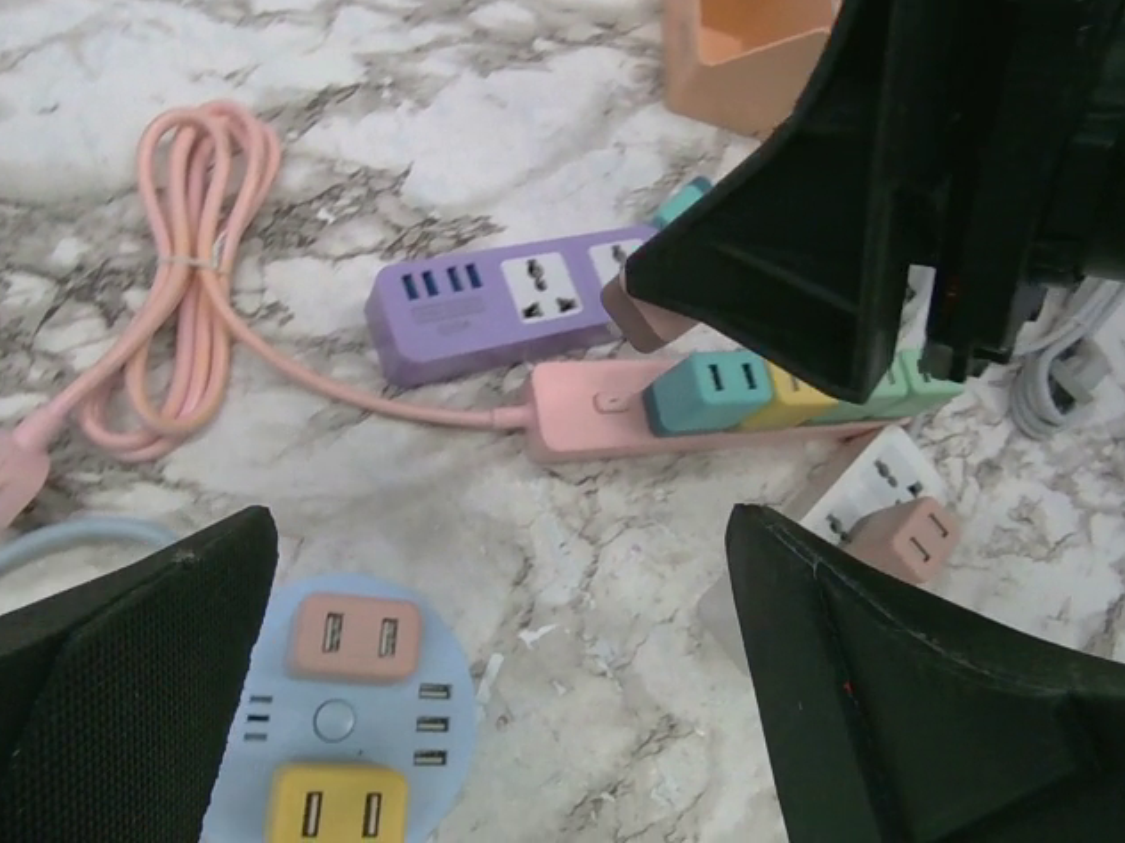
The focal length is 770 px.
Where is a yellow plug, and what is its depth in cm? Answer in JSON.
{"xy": [335, 799], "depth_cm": 23.3}
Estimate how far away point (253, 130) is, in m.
0.347
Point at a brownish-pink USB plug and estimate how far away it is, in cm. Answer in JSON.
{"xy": [906, 536], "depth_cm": 34.4}
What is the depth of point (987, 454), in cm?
48.9
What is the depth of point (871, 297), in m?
0.160
